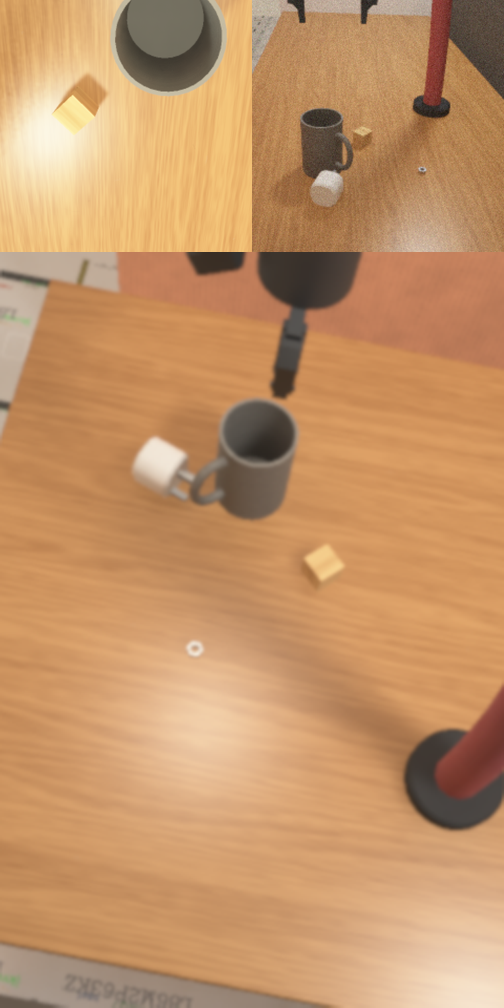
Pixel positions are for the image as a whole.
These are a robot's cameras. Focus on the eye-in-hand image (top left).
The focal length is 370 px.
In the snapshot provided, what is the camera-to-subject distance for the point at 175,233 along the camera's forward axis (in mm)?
416

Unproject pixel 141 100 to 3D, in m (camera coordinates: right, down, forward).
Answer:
(0.015, -0.024, 0.357)

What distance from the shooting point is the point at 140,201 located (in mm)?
402

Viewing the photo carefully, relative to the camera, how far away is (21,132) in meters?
0.381

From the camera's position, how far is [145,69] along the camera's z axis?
0.283m

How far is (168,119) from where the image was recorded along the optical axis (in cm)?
36.2

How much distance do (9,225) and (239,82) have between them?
294 mm

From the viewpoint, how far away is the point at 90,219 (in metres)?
0.416

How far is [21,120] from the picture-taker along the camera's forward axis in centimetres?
37.5

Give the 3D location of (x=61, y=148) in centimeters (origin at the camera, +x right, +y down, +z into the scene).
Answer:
(-6.5, 2.3, 38.4)

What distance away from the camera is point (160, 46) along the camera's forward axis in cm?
33.2
